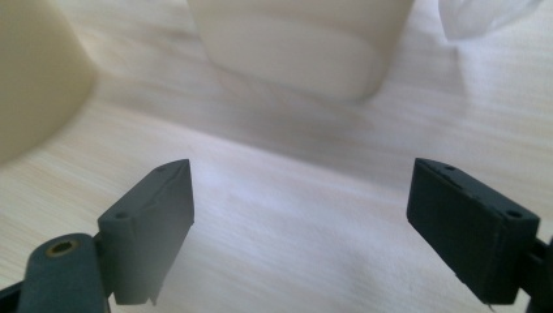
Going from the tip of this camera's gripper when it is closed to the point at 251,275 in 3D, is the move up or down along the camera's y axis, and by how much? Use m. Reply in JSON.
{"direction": "down", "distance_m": 0.053}

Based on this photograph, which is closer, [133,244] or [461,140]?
[133,244]

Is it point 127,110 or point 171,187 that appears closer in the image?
point 171,187

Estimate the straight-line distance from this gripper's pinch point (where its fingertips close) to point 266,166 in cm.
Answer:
6.4

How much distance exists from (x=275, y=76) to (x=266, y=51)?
20mm

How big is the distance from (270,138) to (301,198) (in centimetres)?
4.7

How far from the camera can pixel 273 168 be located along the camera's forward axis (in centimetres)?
17.3

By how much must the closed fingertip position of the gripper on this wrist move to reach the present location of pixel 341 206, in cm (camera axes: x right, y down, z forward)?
(2.7, 2.2, 4.6)

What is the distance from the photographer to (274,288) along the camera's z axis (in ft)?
0.446

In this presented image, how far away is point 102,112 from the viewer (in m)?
0.206

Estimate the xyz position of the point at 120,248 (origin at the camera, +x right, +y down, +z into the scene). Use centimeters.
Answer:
(-3.6, 2.1, 6.5)

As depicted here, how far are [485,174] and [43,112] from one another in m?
0.281

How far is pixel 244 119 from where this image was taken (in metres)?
0.196

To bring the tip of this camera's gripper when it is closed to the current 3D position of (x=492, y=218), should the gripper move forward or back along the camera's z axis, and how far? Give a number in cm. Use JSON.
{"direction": "back", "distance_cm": 4.6}

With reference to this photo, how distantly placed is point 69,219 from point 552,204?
269 millimetres

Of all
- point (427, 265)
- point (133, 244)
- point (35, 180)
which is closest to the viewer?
point (133, 244)

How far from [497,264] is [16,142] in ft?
0.817

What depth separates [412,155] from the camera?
0.174 meters

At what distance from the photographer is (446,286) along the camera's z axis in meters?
0.133

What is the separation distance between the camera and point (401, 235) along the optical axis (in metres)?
0.148

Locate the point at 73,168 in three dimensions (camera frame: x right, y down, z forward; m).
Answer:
(-0.129, 0.008, 0.180)

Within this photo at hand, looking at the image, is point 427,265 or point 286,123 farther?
point 286,123

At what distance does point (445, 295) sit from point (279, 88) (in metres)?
0.159

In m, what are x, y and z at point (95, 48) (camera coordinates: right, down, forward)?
(-0.159, -0.095, 0.248)

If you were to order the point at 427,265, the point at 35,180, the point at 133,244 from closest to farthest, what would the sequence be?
the point at 133,244, the point at 427,265, the point at 35,180

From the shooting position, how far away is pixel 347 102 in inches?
7.82

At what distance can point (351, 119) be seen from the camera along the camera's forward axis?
19.2cm
